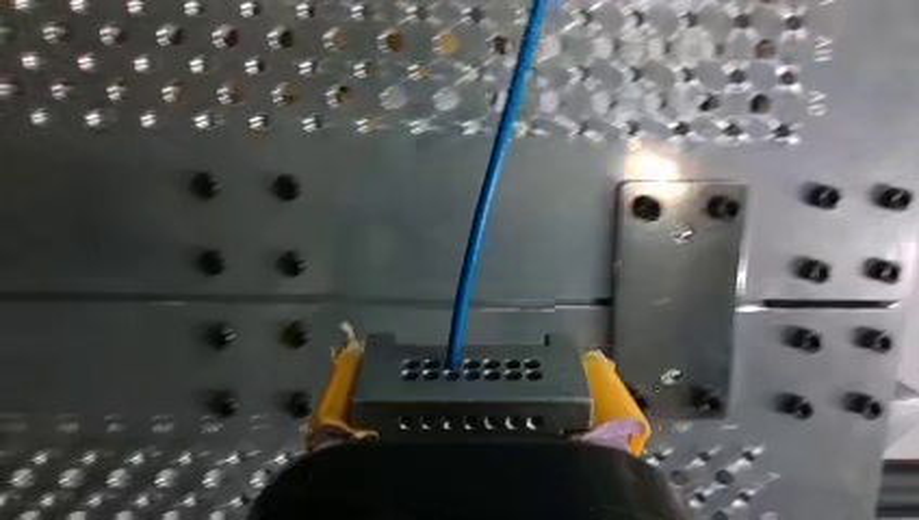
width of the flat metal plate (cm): 5.1
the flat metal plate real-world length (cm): 9.9
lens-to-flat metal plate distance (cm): 26.3
